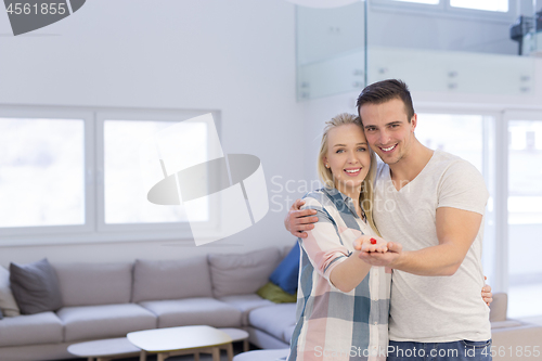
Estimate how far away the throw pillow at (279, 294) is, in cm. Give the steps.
Edge pixels: (260, 287), (295, 302)
Real size: about 33.4 cm
Size in the image = sqrt((295 - 260)^2 + (302 - 287)^2) = 38 px
Focal length: about 570 px
Depth = focal length * real size / size in the image = 570 * 33.4 / 38 = 501.0 cm
